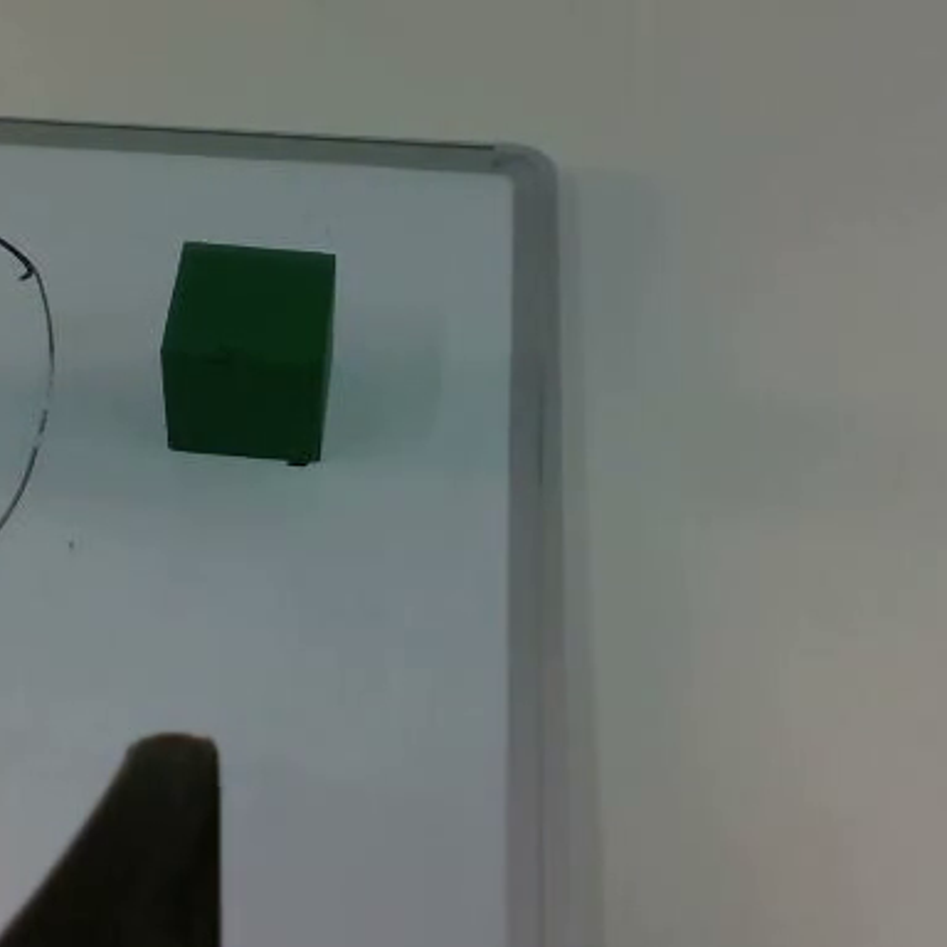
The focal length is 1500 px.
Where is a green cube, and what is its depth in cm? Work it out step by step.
Location: (250, 351)
Opposite edges: (237, 455), (255, 246)
Apparent size = sqrt((255 - 237)**2 + (455 - 246)**2) = 210 px
Real size ~ 6.7 cm
Distance from the camera = focal length * real size / apparent size = 1500 * 6.7 / 210 = 47.9 cm
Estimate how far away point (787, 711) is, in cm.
42.7
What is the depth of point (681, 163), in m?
0.59
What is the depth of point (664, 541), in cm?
46.7
